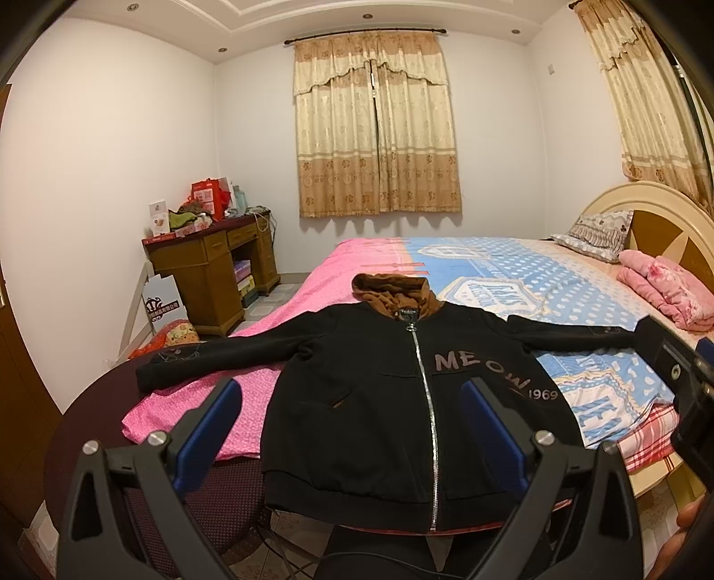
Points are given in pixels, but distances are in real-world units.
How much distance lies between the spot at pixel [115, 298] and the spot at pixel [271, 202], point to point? Roughly 162.1cm in a straight line.
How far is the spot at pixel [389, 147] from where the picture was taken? The depth is 199.7cm.
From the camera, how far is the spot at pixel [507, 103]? The camera is 164.4cm from the spot at pixel [507, 103].
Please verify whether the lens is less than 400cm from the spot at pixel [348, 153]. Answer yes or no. Yes
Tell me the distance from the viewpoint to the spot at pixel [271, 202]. 236.0cm.
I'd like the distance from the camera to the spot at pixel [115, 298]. 124.5cm or so.
